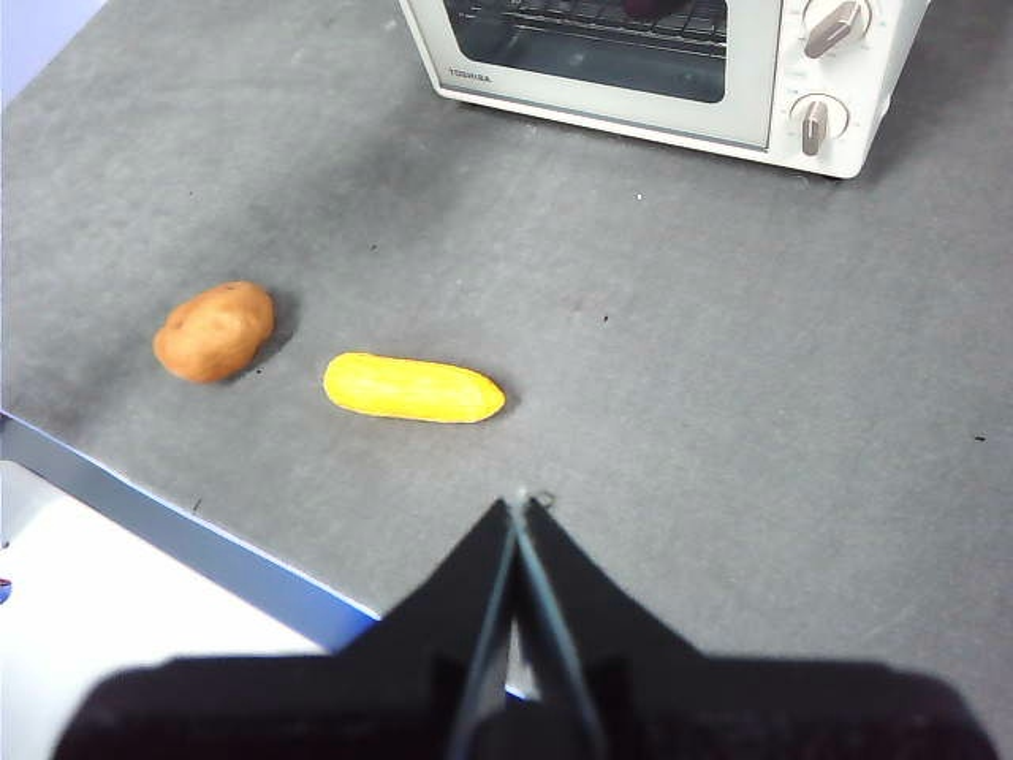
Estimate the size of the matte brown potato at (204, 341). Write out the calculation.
Physical size ≈ 9.5 cm
Opposite edges: (165, 368), (271, 297)
Size in pixels = √((271 - 165)² + (368 - 297)²) = 128 px
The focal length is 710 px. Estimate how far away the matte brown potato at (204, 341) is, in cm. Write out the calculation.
Depth = focal length · physical size / size in pixels = 710 · 9.5 / 128 = 52.7 cm
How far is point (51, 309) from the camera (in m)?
0.652
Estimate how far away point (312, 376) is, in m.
0.559
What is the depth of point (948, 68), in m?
0.566
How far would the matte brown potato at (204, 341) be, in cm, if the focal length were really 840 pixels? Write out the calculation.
Depth = focal length · physical size / size in pixels = 840 · 9.5 / 128 = 62.3 cm
